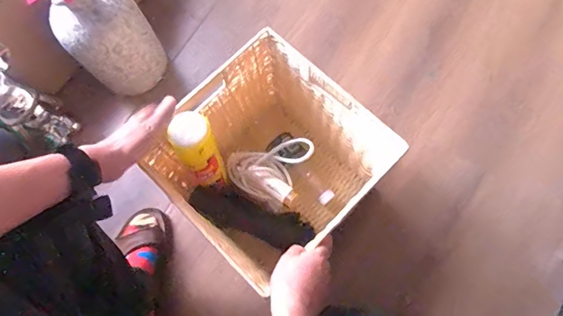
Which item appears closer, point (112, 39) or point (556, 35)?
point (112, 39)

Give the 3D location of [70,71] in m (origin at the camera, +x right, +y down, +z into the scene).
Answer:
(-0.466, -0.192, 0.865)

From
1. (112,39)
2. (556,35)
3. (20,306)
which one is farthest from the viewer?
(556,35)

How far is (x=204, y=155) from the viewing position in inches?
23.39

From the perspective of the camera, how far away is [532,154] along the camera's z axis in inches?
32.20

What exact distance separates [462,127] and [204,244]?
1.979ft

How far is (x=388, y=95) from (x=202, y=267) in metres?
0.55

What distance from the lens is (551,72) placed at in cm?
87.2

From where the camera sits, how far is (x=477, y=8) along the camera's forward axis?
93.3cm

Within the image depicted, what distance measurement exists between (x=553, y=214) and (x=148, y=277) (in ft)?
2.65

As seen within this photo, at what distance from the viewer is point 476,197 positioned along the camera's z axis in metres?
0.80

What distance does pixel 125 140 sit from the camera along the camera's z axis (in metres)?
0.49

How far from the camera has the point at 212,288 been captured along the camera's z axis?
79.5 cm

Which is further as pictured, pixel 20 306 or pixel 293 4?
pixel 293 4

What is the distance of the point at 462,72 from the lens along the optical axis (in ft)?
2.91

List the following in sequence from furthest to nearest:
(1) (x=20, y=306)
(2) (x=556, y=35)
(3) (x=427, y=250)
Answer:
(2) (x=556, y=35)
(3) (x=427, y=250)
(1) (x=20, y=306)

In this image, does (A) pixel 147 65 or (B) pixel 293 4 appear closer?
(A) pixel 147 65

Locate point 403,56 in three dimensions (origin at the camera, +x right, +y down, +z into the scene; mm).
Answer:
(283, -235, 909)

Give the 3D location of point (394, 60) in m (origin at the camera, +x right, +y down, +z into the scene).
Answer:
(0.263, -0.225, 0.906)

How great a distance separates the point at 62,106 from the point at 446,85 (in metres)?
0.85

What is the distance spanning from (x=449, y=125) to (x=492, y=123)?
91 millimetres

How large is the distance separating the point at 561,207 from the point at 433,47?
1.421 feet
